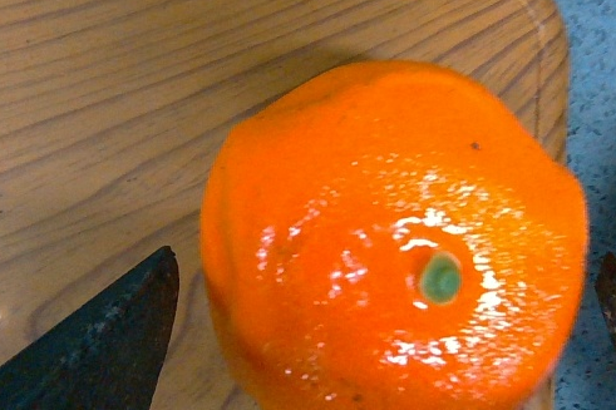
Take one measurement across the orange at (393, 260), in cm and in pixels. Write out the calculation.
Actual size ≈ 6.4 cm
Edges: (202, 260), (584, 260)
Apparent size = 584 − 202 = 382 px
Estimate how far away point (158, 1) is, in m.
0.130
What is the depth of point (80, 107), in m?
0.126
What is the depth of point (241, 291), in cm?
7.8
